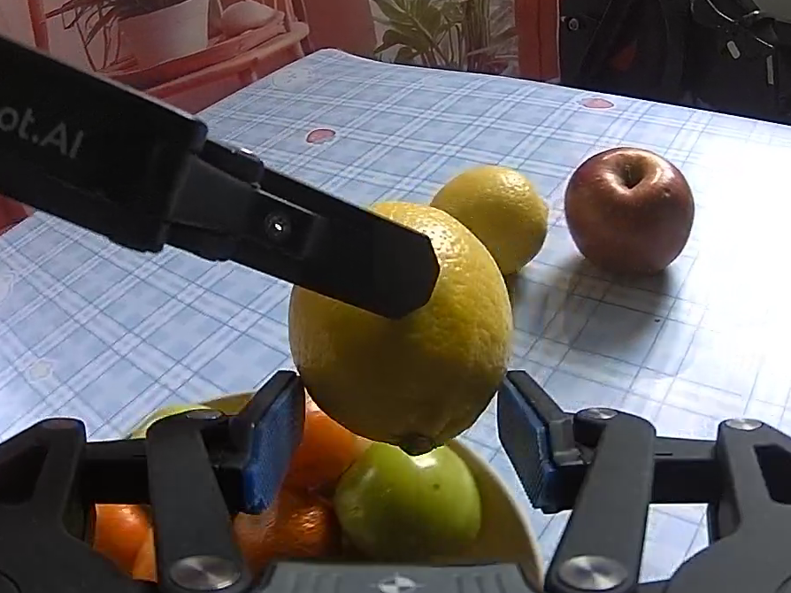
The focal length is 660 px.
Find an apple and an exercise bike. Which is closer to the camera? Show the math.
Apple: pixel (630, 209), depth ≈ 29.1 cm
Exercise bike: pixel (655, 13), depth ≈ 110.5 cm
Comparison: 29.1 < 110.5
Closer: apple
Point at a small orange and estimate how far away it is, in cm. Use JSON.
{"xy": [325, 453], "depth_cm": 20.3}
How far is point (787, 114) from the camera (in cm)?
92.0
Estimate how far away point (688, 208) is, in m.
0.29
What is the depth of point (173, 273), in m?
0.40
